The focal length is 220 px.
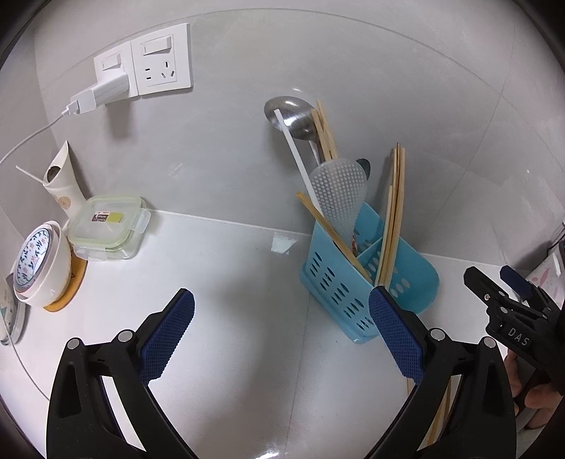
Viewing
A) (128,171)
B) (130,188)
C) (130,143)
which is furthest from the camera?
(130,188)

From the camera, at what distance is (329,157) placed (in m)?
0.20

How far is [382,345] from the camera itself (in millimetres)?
269

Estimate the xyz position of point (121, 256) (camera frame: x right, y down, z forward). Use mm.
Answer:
(-280, 42, 307)

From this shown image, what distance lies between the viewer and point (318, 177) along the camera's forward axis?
0.663ft

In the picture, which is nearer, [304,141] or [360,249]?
[304,141]

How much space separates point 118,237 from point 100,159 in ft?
0.58

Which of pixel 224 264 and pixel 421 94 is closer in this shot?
pixel 421 94

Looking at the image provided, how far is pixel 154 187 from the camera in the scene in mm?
348

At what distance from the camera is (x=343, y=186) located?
0.21 m

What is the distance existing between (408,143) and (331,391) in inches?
13.25

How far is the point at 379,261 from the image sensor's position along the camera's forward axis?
0.24 metres

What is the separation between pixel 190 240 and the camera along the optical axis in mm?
364

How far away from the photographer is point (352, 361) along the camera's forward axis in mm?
255

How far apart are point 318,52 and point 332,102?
0.202 ft

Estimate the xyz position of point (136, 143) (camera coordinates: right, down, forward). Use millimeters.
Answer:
(-232, -144, 273)

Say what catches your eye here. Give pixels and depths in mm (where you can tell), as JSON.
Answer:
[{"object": "clear dotted rice paddle", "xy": [339, 194]}, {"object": "steel ladle", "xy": [293, 117], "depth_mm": 180}, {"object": "floral bowl", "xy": [39, 265]}, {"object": "cream vase", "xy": [62, 184]}, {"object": "blue slotted utensil holder", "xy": [344, 289], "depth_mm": 240}, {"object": "wall socket", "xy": [159, 64], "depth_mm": 171}]

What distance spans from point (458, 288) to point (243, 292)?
0.43 m
